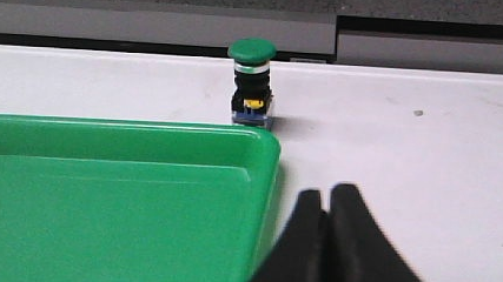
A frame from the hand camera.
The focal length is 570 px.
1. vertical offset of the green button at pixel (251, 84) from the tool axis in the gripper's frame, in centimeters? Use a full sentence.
The gripper's vertical error to the green button at pixel (251, 84), expressed in its own frame, is 9.9 cm down.
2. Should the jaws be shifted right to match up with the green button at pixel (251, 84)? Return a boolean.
false
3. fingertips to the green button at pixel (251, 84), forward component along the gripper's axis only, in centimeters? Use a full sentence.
Ignoring sideways offset, the green button at pixel (251, 84) is ahead of the fingertips along the gripper's axis by 33.3 cm.
